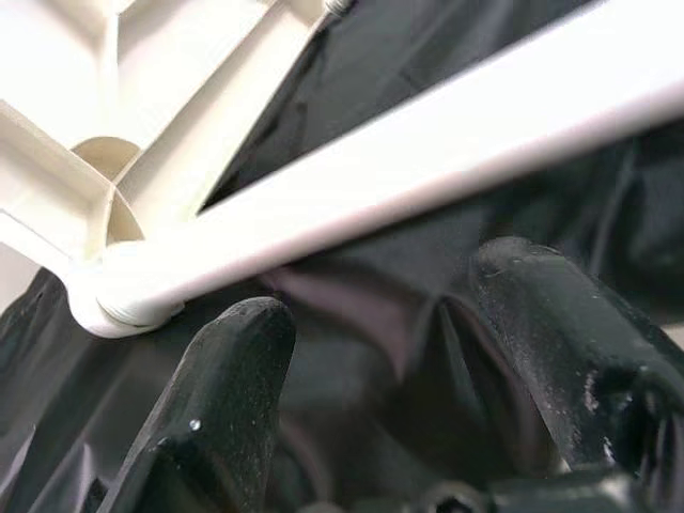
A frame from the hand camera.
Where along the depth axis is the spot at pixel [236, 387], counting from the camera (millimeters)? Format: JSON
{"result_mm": 70}
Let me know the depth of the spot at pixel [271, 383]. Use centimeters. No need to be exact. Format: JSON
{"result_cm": 9}
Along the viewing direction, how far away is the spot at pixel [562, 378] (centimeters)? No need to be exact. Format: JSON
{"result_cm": 7}
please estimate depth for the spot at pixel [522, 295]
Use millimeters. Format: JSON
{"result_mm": 78}
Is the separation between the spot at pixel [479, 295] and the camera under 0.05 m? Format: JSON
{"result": false}
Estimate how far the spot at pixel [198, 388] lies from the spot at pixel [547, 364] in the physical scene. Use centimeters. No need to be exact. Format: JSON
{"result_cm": 5}
